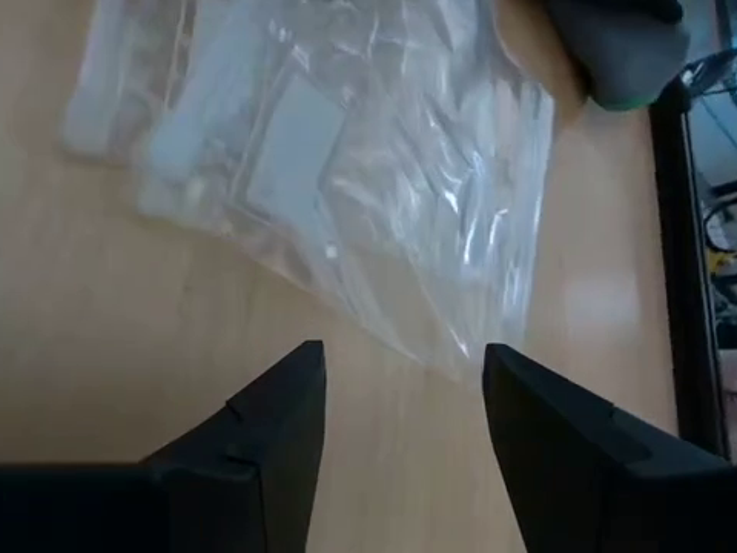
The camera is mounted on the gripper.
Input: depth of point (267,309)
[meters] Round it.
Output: 0.13
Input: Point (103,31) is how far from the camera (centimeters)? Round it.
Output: 11
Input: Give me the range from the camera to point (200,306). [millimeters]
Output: 118
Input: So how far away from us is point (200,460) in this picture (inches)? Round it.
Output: 2
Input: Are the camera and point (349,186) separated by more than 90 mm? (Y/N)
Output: Y.
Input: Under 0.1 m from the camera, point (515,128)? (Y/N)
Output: N.
